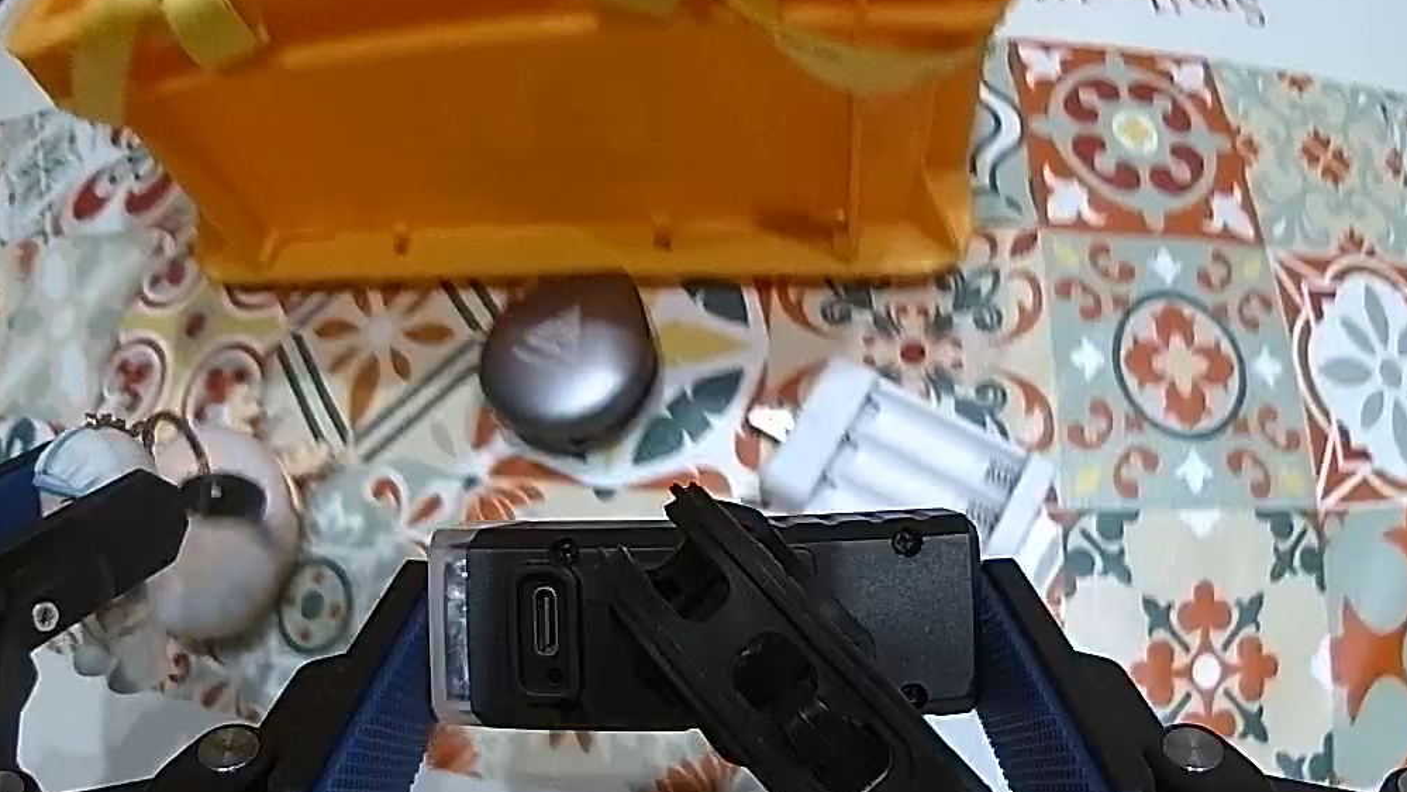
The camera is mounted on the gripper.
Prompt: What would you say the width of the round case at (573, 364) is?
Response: 5.4 cm

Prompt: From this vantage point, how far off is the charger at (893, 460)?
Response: 24.8 cm

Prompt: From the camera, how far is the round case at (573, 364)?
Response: 25.2 cm

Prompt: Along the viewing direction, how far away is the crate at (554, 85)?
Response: 21.7 cm

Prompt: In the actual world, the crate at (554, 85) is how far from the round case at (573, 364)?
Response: 8.1 cm

